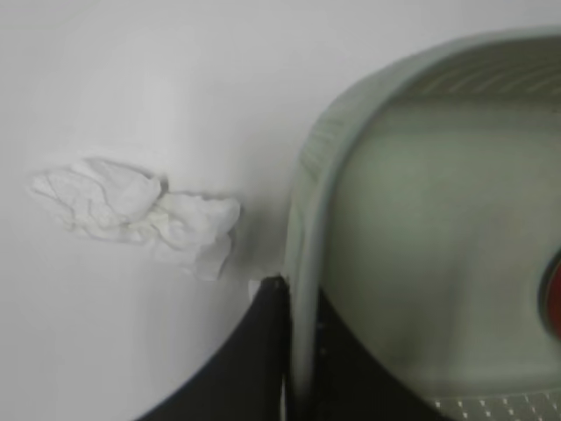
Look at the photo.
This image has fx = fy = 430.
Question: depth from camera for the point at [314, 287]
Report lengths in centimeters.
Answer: 10.9

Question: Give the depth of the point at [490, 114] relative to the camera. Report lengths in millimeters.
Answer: 167

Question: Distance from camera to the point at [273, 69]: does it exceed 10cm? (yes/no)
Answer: Yes.

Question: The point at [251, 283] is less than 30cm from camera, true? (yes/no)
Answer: Yes.

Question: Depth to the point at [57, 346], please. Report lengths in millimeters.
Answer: 217

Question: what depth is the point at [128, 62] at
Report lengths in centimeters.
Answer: 21.3

